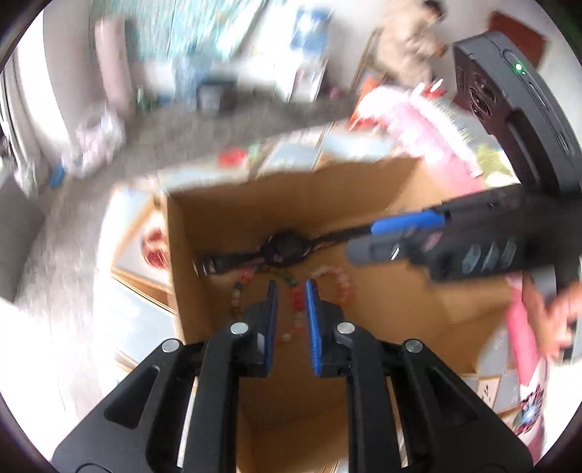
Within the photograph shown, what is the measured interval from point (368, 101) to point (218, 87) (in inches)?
39.95

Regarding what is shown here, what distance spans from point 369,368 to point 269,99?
5.875 feet

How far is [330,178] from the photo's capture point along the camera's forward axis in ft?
0.708

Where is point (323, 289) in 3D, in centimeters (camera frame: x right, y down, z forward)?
(3.7, 6.3, 24.6)

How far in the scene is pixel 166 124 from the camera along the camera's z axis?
3.714ft

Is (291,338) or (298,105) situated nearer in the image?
(291,338)

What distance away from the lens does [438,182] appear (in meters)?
0.219

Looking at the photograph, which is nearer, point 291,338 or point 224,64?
point 291,338

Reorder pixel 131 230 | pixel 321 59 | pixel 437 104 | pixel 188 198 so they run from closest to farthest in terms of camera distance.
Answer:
pixel 188 198
pixel 131 230
pixel 437 104
pixel 321 59

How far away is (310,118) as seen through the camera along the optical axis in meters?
1.426

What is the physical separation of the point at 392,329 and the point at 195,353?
0.230 m

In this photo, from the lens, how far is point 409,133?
42.7cm

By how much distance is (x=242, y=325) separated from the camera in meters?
0.086

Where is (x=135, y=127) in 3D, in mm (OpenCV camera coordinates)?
(-1031, -699, 1078)

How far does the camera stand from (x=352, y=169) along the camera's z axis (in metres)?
0.214

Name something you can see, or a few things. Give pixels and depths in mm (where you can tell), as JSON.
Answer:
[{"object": "black watch", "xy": [286, 247], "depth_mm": 251}, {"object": "person", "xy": [406, 40]}, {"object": "grey floor", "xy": [182, 134], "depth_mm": 1091}, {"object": "cardboard box", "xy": [226, 210], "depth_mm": 199}, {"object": "patterned cloth", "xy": [138, 328], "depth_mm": 193}]

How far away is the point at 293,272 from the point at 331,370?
184 mm

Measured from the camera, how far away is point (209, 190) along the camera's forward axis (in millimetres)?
172
